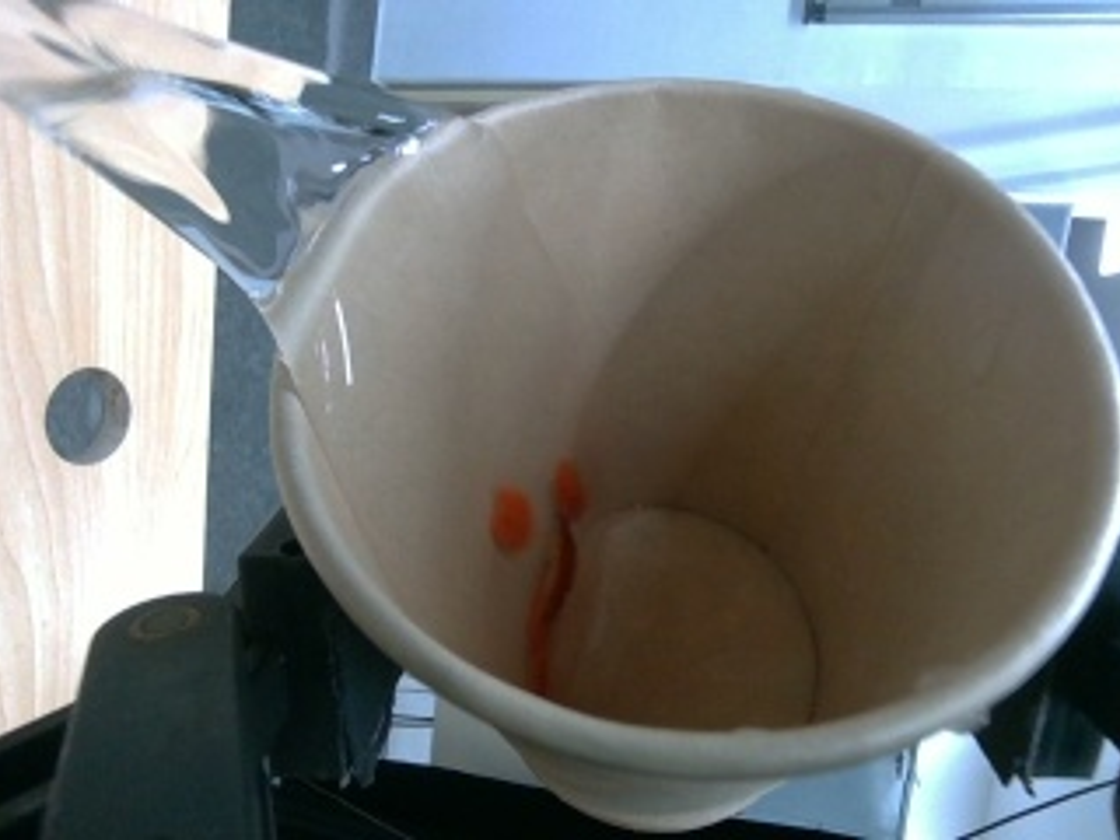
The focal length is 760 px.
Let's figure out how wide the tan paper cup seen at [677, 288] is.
around 7 centimetres
